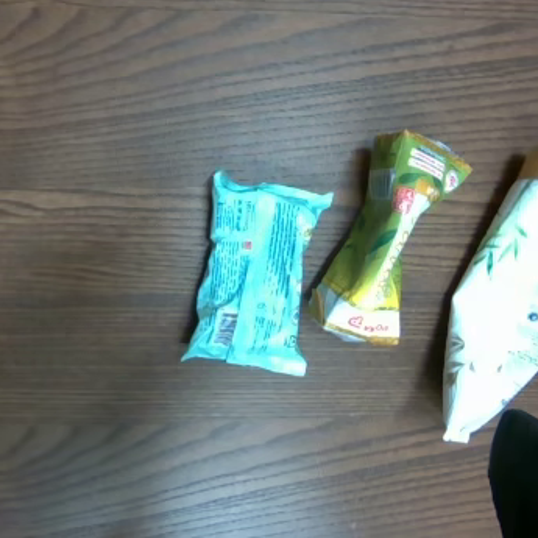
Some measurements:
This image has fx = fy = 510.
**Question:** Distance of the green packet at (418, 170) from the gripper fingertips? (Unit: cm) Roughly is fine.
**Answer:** 25 centimetres.

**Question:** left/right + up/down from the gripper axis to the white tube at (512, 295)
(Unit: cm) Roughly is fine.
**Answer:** 20 centimetres to the right, 10 centimetres down.

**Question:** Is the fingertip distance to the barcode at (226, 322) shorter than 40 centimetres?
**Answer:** Yes.

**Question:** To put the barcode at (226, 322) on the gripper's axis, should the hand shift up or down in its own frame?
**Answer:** Down.

